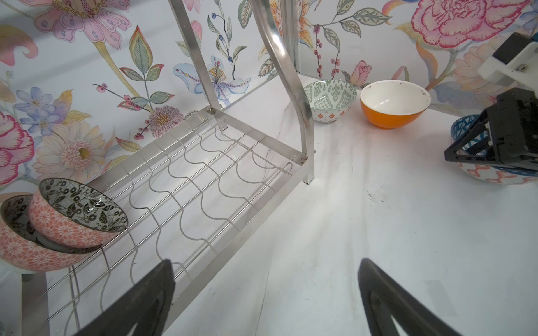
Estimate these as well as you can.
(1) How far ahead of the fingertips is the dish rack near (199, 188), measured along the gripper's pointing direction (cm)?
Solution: 24.4 cm
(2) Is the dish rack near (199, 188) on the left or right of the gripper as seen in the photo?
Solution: left
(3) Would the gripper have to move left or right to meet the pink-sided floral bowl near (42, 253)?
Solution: left
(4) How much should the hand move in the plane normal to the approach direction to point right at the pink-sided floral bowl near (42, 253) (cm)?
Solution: 26.2 cm to the left, 9.9 cm down
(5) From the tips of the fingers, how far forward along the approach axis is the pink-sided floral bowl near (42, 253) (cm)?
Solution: 9.0 cm
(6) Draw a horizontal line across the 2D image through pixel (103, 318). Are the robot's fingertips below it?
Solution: no
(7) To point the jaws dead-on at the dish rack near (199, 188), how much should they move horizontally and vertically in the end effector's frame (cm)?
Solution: 13.0 cm to the left, 11.6 cm down
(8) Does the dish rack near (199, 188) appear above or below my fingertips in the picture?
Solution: above
